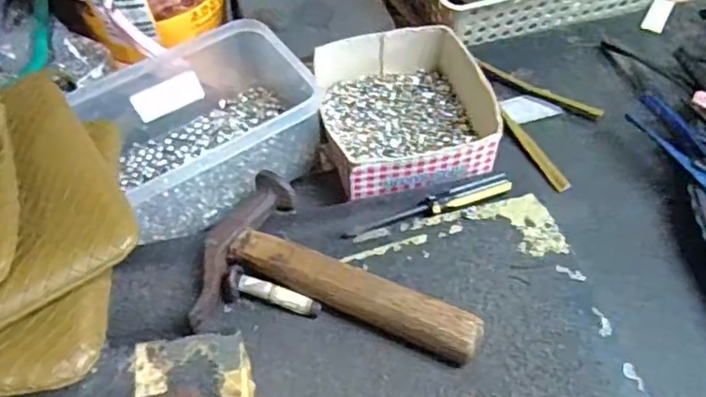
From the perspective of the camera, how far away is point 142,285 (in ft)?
1.455

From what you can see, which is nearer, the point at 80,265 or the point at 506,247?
the point at 80,265

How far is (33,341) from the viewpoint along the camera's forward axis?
1.035ft

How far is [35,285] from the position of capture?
32.3cm

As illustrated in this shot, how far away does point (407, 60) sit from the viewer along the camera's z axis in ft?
1.868

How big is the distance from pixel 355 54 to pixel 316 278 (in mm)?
226

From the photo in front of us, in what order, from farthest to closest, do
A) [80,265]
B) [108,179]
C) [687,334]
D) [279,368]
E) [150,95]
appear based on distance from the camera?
[150,95], [687,334], [279,368], [108,179], [80,265]

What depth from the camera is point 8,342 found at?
1.040 feet

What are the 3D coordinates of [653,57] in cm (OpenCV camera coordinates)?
(29.0, -13.7, 61.5)

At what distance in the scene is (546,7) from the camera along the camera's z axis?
0.614 metres

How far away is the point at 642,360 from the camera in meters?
0.428

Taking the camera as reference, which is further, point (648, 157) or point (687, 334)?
point (648, 157)

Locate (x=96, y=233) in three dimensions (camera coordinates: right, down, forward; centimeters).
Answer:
(-14.2, 2.0, 33.8)

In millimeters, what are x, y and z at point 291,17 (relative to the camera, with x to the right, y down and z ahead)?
(-63, -182, 622)

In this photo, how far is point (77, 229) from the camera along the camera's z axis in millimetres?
343

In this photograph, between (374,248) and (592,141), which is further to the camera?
(592,141)

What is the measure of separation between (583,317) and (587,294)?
0.020 metres

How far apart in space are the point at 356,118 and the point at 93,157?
0.243 m

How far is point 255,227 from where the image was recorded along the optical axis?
45.8 centimetres

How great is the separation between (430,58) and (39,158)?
34.4 centimetres

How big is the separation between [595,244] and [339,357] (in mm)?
224

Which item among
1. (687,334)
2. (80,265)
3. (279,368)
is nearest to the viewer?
(80,265)

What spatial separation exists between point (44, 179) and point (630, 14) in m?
0.580
